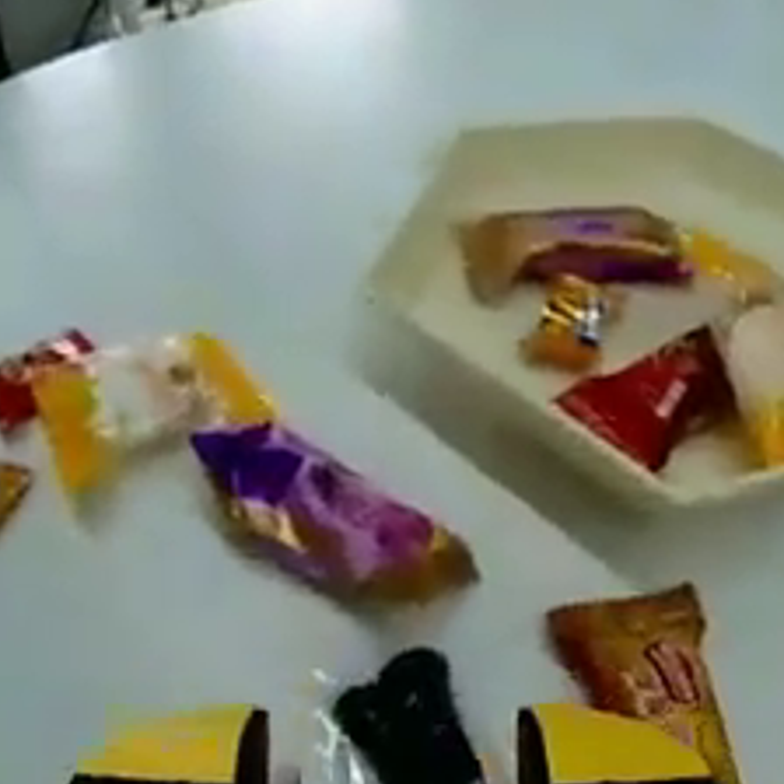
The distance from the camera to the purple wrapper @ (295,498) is 17.5 cm.
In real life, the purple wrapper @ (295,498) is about 7.0 cm long.
